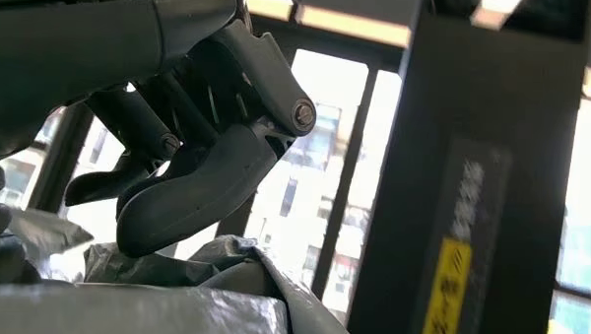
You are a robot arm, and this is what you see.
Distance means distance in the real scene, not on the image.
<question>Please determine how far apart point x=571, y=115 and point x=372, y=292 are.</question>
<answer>17.6 cm</answer>
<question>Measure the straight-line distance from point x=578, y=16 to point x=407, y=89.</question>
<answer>12.5 cm</answer>
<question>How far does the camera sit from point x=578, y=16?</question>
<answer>29.0 cm</answer>
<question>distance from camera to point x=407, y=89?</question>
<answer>31.1 cm</answer>
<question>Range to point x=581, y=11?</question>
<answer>29.0 cm</answer>
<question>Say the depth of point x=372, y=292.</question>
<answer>29.2 cm</answer>
